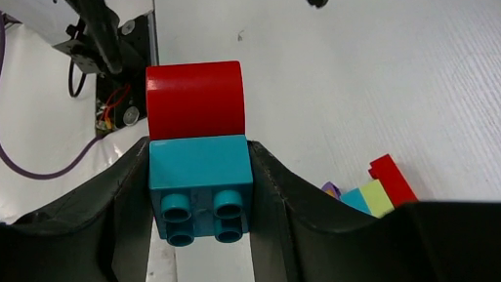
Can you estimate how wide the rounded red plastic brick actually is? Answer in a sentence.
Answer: The physical width of the rounded red plastic brick comes out to 1.3 in.
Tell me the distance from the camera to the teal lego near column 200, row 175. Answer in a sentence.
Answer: Seen from the camera, the teal lego near column 200, row 175 lies at a depth of 4.6 in.
